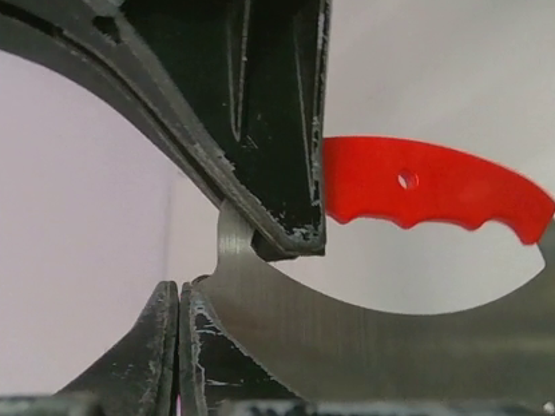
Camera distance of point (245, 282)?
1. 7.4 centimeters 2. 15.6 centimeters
2
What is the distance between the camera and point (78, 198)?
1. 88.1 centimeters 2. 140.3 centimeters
1
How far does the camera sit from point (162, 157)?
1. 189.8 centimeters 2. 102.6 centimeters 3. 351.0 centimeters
2
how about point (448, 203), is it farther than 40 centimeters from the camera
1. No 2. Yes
1
